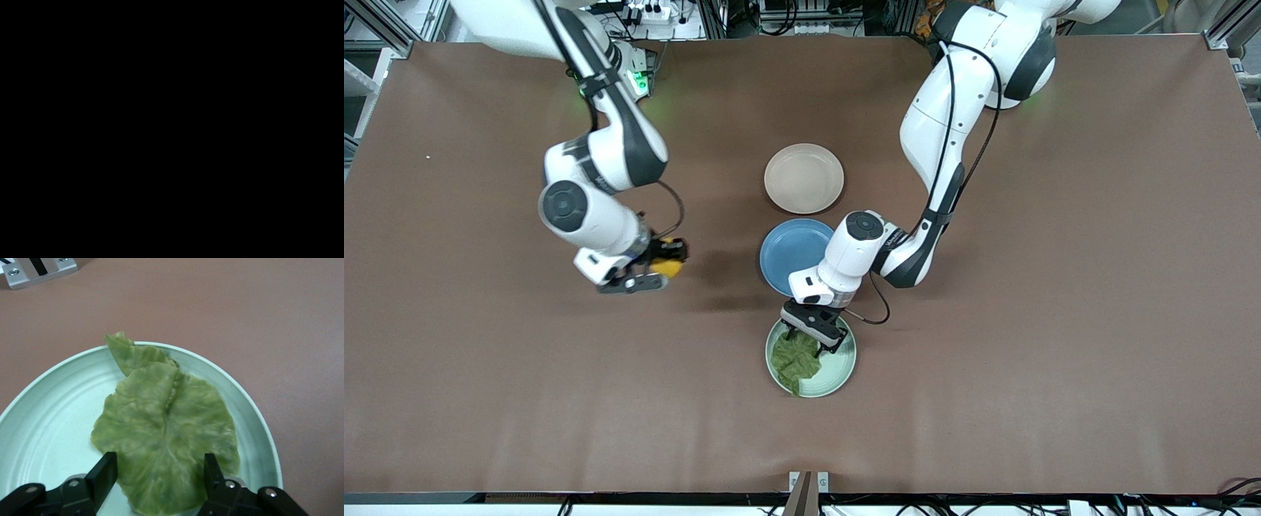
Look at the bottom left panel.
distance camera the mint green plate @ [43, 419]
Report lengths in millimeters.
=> 164 millimeters
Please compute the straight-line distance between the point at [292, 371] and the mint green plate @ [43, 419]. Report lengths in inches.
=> 8.9 inches
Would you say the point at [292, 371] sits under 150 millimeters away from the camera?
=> No
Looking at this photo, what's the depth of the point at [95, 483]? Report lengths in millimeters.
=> 118 millimeters
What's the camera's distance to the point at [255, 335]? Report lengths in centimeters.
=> 22.3 centimeters
